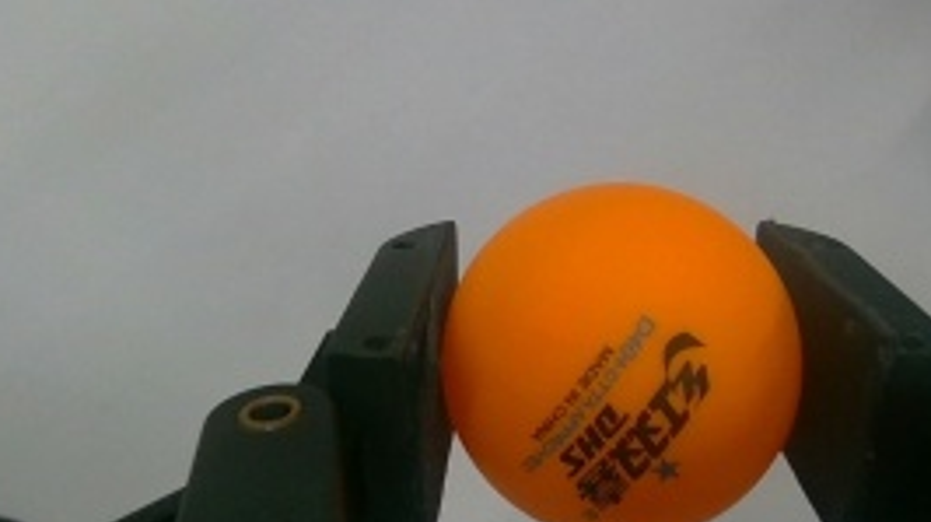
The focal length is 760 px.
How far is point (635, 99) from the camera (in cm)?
28.0
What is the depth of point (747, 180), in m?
0.28
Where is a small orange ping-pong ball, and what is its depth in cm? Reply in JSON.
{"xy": [624, 341], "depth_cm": 8.1}
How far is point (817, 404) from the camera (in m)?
0.09
